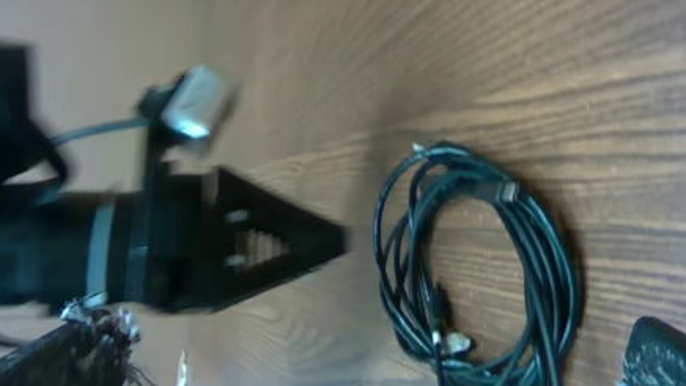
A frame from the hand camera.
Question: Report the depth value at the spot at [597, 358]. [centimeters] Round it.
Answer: The depth is 21 cm.

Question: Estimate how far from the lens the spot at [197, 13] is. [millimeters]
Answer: 958 mm.

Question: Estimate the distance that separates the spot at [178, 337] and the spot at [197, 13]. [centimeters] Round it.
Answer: About 59 cm apart.

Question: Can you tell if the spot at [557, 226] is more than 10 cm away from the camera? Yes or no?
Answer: Yes.

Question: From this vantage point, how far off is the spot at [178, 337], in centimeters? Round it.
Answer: Close to 94 cm.

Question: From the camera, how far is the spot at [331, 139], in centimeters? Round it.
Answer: About 46 cm.

